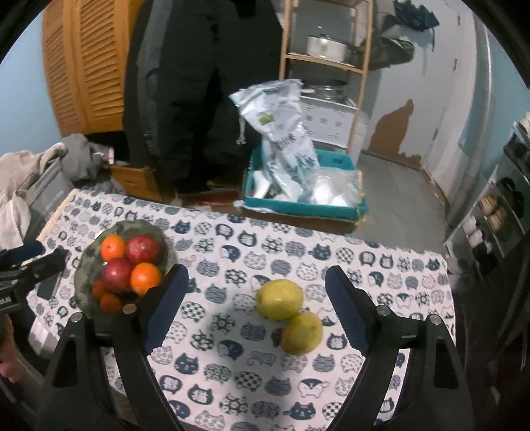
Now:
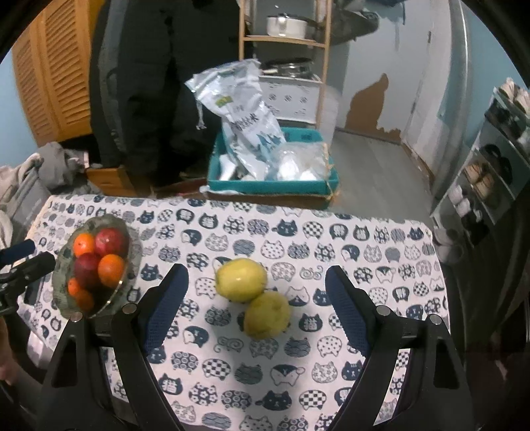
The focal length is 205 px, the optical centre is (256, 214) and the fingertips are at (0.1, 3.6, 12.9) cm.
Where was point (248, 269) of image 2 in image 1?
[289, 290]
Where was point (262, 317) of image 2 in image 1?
[300, 335]
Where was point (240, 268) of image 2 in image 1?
[282, 289]
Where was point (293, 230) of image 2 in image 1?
[327, 254]
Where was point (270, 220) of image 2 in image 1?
[307, 243]
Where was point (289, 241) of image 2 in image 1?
[322, 265]
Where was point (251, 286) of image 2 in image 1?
[291, 306]
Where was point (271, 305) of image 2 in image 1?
[309, 325]
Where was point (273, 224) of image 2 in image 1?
[309, 247]
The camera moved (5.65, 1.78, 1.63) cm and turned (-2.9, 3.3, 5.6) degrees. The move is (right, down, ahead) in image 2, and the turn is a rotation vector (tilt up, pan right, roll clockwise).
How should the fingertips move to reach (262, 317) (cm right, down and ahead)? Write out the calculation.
Same point in image 1: (300, 335)
Lens distortion: too large to triangulate
Depth by eye ≈ 24.3 cm
Right of the camera ≈ 0.8 cm
Down from the camera ≈ 13.3 cm
From the fingertips = (right, down, depth) - fingertips = (0.8, 13.3, 24.3) - (0.1, 3.6, 12.9) = (0.7, 9.7, 11.4) cm
Is that point where the fingertips would close? no
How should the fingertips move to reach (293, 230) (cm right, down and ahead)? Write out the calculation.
Same point in image 1: (327, 254)
Lens distortion: too large to triangulate
Depth by eye ≈ 38.9 cm
Right of the camera = (x - centre x) * depth / focal length = (293 - 256) * 38.9 / 205 = 7.0 cm
Down from the camera = (y - centre y) * depth / focal length = (230 - 214) * 38.9 / 205 = 3.0 cm
From the fingertips = (right, down, depth) - fingertips = (7.0, 3.0, 38.9) - (0.1, 3.6, 12.9) = (6.9, -0.6, 26.0) cm
Is that point where the fingertips would close? no
